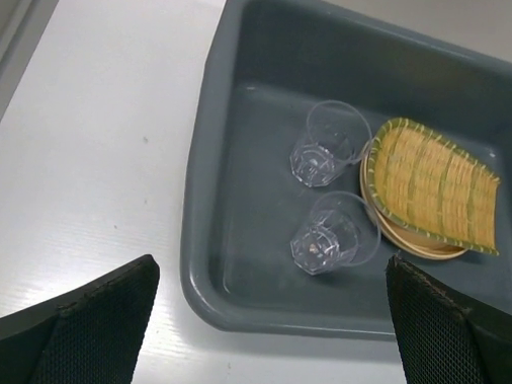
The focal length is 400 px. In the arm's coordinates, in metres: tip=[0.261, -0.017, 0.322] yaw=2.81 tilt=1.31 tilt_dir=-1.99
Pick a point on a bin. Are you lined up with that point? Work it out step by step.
Bin: at (199, 275)
Going straight down, the gripper lands at: (204, 326)
Error right in the image ≈ -0.009 m
Error up in the image ≈ 0.035 m
Image right, in the arm's axes = (cos(yaw), sin(yaw)) = (cos(2.81), sin(2.81)) = (-0.946, 0.326)
Image up, in the arm's axes = (-sin(yaw), cos(yaw)) = (-0.326, -0.946)
Move = error right × image right + error up × image up = -0.009 × (-0.946, 0.326) + 0.035 × (-0.326, -0.946) = (-0.003, -0.036) m
Target = tip + move = (0.261, -0.017) + (-0.003, -0.036) = (0.258, -0.053) m
Distance to move = √((-0.003)² + (-0.036)²) = 0.036 m
Lined up (within 0.02 m)? 0.036 ≥ 0.02, so no
